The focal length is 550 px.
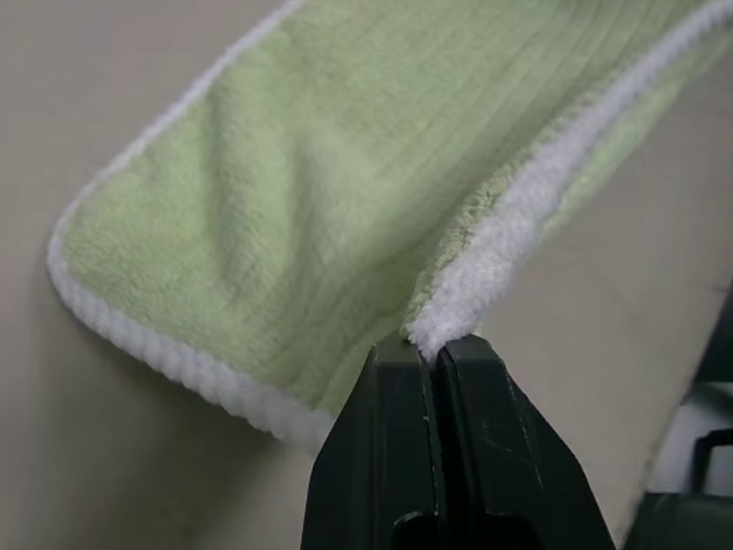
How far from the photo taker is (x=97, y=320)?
179 mm

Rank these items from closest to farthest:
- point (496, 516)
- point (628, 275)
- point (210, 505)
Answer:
point (496, 516)
point (210, 505)
point (628, 275)

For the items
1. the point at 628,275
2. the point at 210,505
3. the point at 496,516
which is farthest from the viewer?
the point at 628,275

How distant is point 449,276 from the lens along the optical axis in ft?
0.300

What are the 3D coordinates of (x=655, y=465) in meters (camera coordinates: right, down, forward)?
(0.094, 0.062, 0.172)

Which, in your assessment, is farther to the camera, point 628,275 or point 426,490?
point 628,275

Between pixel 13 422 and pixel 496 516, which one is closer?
pixel 496 516

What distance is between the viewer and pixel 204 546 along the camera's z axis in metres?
0.150

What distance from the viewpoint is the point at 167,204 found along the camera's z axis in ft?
0.652

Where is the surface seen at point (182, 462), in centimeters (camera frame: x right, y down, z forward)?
(-5.5, 5.6, 16.0)

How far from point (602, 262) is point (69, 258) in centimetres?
19.8

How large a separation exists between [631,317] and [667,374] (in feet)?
0.077

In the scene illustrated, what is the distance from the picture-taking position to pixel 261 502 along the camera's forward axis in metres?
0.156

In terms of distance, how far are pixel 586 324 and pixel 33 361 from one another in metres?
0.191

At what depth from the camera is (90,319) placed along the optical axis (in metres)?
0.179

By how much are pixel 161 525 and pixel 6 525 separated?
44 millimetres

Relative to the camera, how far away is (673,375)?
0.190 m

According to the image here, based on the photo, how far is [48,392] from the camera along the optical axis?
6.76 inches

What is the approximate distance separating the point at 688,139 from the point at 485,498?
24.8 centimetres

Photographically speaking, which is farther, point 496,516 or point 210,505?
point 210,505

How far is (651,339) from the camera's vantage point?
196 mm

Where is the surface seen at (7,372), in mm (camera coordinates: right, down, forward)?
(-117, 32, 175)

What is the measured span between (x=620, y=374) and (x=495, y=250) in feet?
0.396
